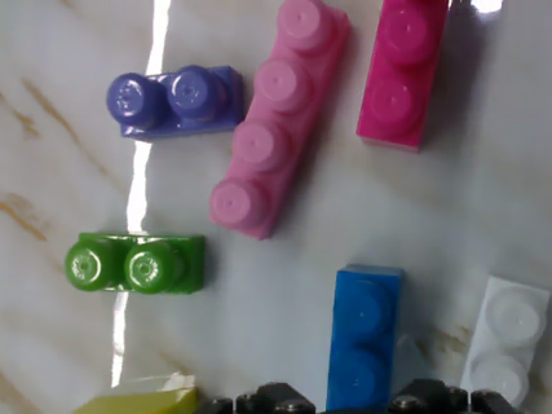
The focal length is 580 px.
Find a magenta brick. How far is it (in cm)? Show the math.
Location: (401, 67)
Endpoints: (371, 64), (433, 77)
Size in pixels = √((433 - 371)² + (77 - 64)²) = 63 px
Actual size ≈ 3.1 cm
Distance from the camera = focal length × actual size / size in pixels = 580 × 3.1 / 63 = 28.5 cm
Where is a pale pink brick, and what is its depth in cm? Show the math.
Location: (277, 119)
Endpoints: (249, 105), (312, 128)
Size in pixels = √((312 - 249)² + (128 - 105)²) = 67 px
Actual size ≈ 3.5 cm
Distance from the camera = focal length × actual size / size in pixels = 580 × 3.5 / 67 = 30.3 cm
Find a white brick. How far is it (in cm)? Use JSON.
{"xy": [507, 339], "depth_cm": 28.1}
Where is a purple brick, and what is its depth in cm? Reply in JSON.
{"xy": [175, 100], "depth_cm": 29.1}
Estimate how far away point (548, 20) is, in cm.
30.9
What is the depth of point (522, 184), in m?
0.313
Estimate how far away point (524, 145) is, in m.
0.313
